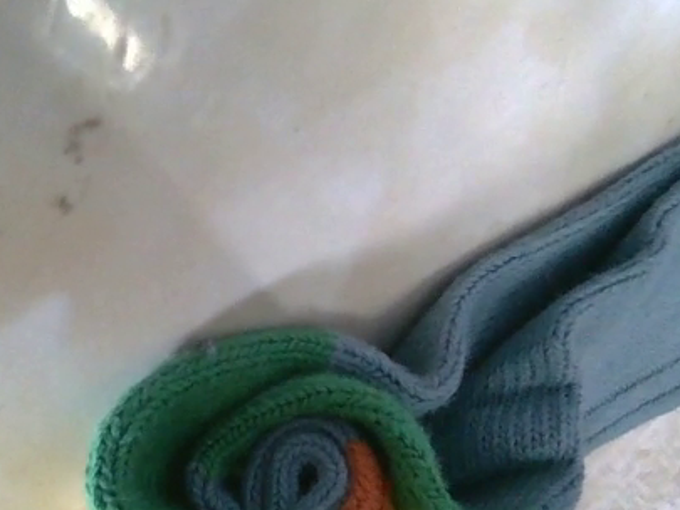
**Compared with the blue-teal knit sock seen at (502, 383), is pixel (41, 497) farther from the camera? True or false?**
False.

**From the camera's viewpoint, is pixel (543, 386) closer in than pixel (350, 130)? True or false?**
False.

**How far apart are pixel (62, 136) and pixel (633, 59) in real space, point to point?**
The real-world distance between pixel (62, 136) and pixel (633, 59) is approximately 0.068 metres.

**Please tell me the depth of pixel (430, 78) as seen from the camera.**
The depth of pixel (430, 78) is 0.067 metres.

**how far away is pixel (62, 136) from the camera in this shot**
From the lens, pixel (62, 136) is about 0.048 metres away.

**distance from camera to pixel (444, 89)?**
Pixel (444, 89) lies at roughly 0.069 metres from the camera.

